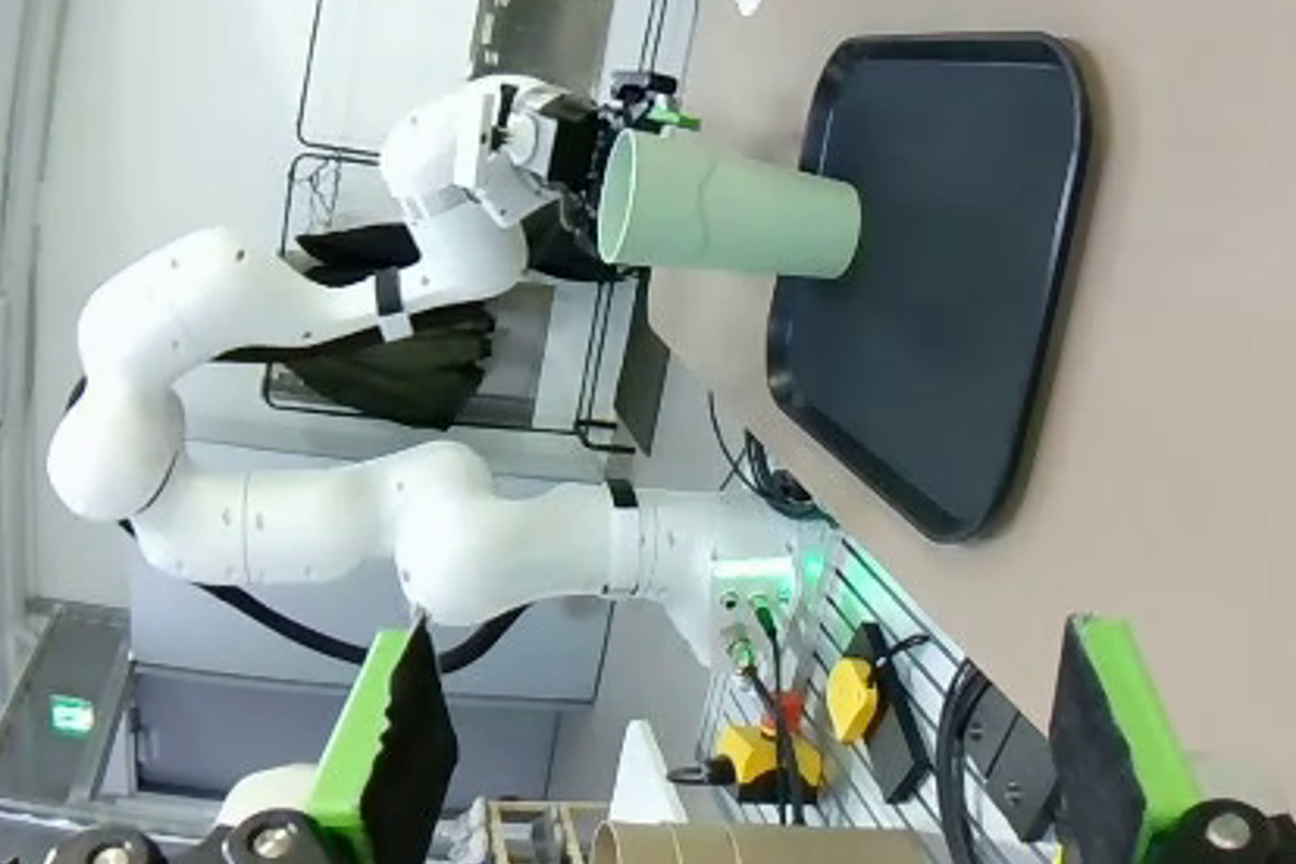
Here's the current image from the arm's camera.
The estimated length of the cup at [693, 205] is seventeen centimetres.
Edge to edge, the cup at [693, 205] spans seven centimetres.
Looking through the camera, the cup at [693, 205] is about sixty-nine centimetres away.
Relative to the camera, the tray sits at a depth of sixty-five centimetres.
